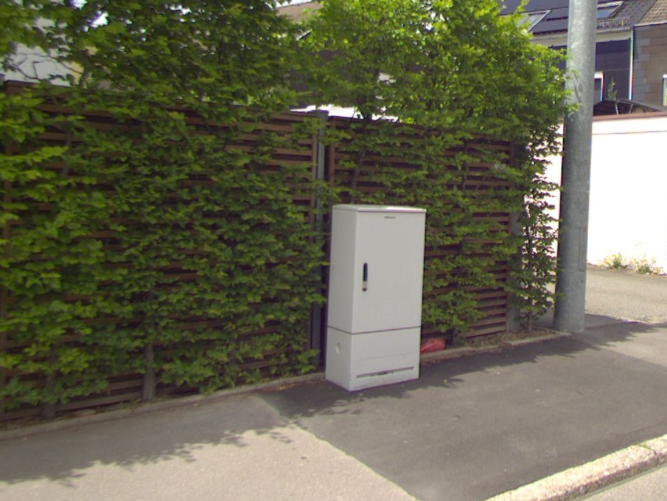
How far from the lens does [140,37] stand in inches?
180

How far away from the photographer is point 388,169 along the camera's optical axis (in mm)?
5671

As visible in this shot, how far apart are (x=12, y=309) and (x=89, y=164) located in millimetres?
885

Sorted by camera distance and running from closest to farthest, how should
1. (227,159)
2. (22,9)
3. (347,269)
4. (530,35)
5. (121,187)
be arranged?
(22,9) < (121,187) < (227,159) < (347,269) < (530,35)

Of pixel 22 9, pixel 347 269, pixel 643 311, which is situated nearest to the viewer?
pixel 22 9

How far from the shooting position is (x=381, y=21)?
17.8ft

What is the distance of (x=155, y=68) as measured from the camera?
4.62 metres

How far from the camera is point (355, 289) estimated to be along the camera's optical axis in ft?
16.4

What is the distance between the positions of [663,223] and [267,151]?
29.4ft

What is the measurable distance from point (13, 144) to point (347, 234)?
81.4 inches

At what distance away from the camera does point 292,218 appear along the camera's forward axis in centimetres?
503

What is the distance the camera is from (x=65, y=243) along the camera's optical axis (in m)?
4.47

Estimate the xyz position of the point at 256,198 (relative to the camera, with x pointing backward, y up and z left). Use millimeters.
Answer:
(-4879, 335, 485)

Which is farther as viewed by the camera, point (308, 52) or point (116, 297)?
point (308, 52)

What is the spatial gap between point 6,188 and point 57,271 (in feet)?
1.76

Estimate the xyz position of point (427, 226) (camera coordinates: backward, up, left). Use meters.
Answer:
(-5.22, 0.17, -0.68)

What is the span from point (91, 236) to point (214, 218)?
2.36 ft

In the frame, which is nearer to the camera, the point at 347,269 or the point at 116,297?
the point at 116,297

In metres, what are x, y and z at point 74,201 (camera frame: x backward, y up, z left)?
(-4.28, 0.27, 1.40)

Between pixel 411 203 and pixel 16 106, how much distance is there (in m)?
2.92

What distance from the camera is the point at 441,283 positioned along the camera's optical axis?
606 centimetres

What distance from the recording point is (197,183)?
5.03m

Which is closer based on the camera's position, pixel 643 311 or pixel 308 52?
pixel 308 52
